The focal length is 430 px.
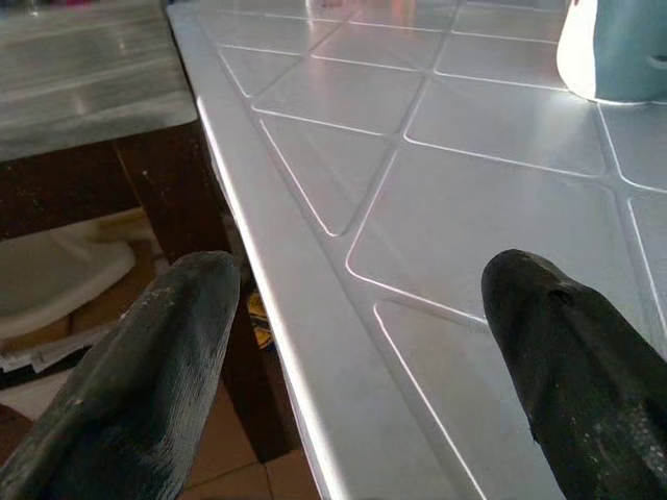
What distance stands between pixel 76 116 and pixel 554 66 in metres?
0.335

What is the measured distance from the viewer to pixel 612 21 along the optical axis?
0.222m

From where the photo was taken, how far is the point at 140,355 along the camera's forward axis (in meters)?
0.061

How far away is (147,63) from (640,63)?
348 mm

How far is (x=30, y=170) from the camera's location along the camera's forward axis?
0.281 metres

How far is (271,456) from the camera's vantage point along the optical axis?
31.44 inches

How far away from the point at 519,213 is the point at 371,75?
6.99 inches

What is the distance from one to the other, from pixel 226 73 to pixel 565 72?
0.782 feet

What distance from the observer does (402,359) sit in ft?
0.416

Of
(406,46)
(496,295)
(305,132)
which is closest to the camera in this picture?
(496,295)

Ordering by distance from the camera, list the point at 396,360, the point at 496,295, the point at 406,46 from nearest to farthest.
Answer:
the point at 496,295
the point at 396,360
the point at 406,46

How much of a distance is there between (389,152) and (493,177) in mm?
55

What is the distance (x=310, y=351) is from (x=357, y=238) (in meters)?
0.056

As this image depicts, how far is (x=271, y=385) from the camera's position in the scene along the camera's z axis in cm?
62.0

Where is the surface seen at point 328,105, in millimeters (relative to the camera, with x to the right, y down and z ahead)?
(-5, -92, 270)

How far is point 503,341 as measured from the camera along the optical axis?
9.0 centimetres

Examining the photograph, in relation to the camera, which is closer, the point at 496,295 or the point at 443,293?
the point at 496,295

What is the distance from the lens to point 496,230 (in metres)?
0.170

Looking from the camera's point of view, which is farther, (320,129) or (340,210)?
(320,129)

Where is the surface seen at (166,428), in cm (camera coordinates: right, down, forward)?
(-2.6, 2.7, 6.3)

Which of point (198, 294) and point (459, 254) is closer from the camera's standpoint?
point (198, 294)

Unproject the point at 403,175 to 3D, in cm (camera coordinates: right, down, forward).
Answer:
(3.3, -3.5, 20.4)

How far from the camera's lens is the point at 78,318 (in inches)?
30.22
